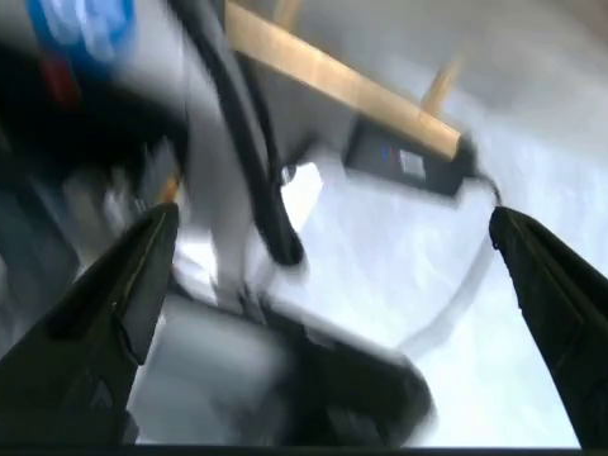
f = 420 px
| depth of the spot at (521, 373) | 91.8 cm |
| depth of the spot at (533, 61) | 65.6 cm |
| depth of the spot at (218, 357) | 27.7 cm |
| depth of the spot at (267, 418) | 28.2 cm |
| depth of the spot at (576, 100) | 66.5 cm |
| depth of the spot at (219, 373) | 27.7 cm |
